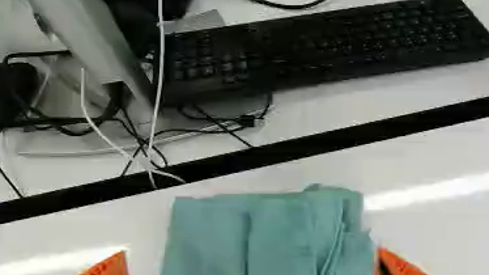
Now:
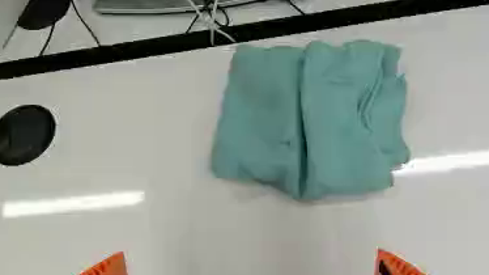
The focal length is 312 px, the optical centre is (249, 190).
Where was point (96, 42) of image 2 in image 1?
[16, 193]
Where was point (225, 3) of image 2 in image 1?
[161, 140]
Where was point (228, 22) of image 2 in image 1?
[165, 163]
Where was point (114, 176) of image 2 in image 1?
out of view
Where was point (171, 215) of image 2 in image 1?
out of view
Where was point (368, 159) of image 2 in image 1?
out of view
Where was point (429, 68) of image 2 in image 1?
[398, 211]
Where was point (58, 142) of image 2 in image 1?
out of view
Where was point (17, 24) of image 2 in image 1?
out of view
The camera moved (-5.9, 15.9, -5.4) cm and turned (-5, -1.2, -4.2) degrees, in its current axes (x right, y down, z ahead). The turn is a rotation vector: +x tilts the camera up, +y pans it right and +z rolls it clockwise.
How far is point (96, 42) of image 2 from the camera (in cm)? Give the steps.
In image 1: (16, 193)
Lens distortion: small
Without the rotation = (16, 193) rotated by (5, 1.2, 4.2) degrees = (26, 149)
Parallax in y = 149 - 42 = 107 px
Pixels from centre = 149 - 190 = -41 px
Depth = (focal length * move down - pixels from centre * move ahead) / parallax = (312 * 15.9 - (-41) * (-5.4)) / 107 = (4960.8 - 221.4) / 107 = 4739.4 / 107 = 44.3 cm
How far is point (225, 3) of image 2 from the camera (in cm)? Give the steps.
In image 1: (161, 140)
Lens distortion: small
Without the rotation = (161, 140) rotated by (5, 1.2, 4.2) degrees = (171, 106)
Parallax in y = 106 - 3 = 103 px
Pixels from centre = 106 - 190 = -84 px
Depth = (focal length * move down - pixels from centre * move ahead) / parallax = (312 * 15.9 - (-84) * (-5.4)) / 103 = (4960.8 - 453.6) / 103 = 4507.2 / 103 = 43.8 cm
